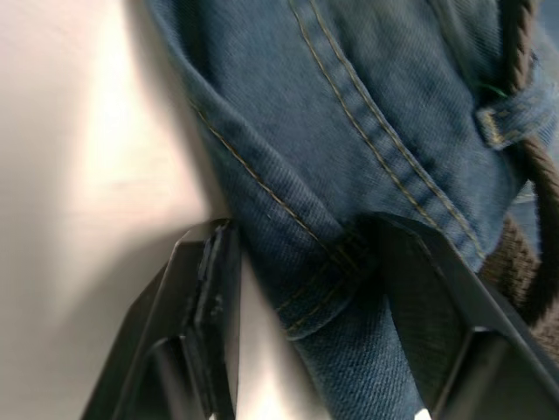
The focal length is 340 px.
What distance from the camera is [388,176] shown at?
0.100m

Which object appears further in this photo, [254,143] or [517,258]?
[517,258]

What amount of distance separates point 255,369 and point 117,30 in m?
0.095

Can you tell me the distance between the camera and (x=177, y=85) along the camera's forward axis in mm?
88

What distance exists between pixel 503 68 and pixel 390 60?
34 mm

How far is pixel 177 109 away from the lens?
8.8 cm

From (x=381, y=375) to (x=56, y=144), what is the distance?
97 mm

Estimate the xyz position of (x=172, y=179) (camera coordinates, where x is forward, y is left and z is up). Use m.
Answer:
(0.091, 0.029, 0.007)

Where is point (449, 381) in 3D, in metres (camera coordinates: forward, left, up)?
(0.062, -0.031, -0.032)

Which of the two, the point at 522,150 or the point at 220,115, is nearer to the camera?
the point at 220,115

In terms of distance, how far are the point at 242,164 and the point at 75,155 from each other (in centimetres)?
3.9

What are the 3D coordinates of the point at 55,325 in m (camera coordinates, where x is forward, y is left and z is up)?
(0.074, 0.049, -0.026)

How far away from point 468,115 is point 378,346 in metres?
0.073

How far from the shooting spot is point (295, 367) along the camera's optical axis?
9.7 cm

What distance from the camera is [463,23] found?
0.102 m

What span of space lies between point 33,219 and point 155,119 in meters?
0.037

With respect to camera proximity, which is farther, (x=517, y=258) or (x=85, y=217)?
(x=517, y=258)

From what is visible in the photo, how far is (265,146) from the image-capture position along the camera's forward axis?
85mm

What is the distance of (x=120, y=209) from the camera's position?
3.32 inches

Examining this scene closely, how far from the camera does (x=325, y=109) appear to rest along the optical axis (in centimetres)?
9.8

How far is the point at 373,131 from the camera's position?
100mm
